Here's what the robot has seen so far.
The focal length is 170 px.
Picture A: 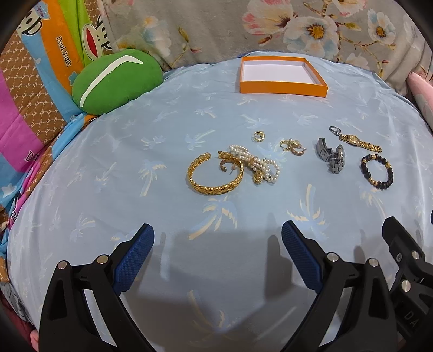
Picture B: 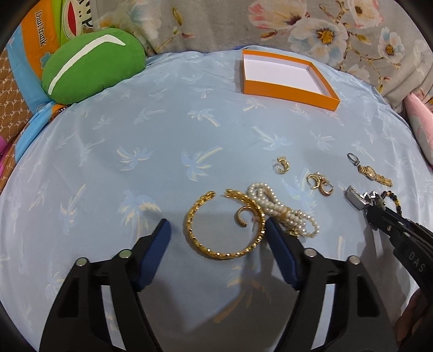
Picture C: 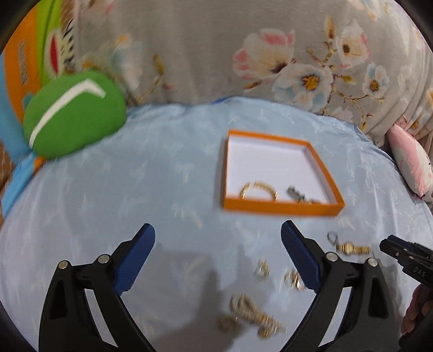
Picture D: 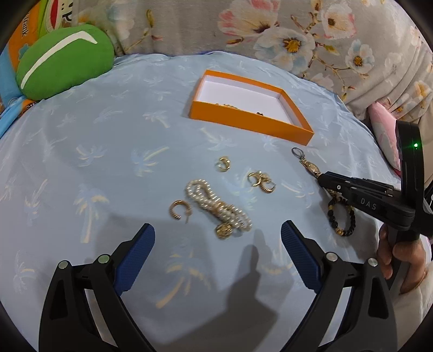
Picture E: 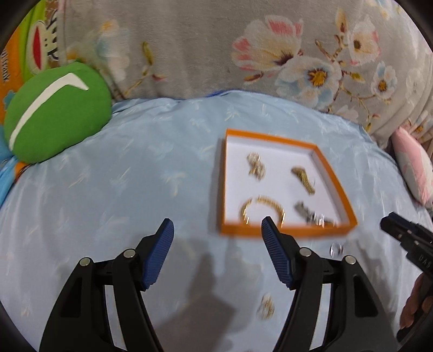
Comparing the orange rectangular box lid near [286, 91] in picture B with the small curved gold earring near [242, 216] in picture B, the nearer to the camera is the small curved gold earring.
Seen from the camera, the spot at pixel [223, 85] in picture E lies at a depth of 16.7 inches.
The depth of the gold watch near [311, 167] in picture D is 8.8 inches.
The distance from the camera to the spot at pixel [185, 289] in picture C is 5.8 inches.
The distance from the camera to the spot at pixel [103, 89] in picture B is 13.5 inches.
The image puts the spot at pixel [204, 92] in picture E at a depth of 17.3 inches.
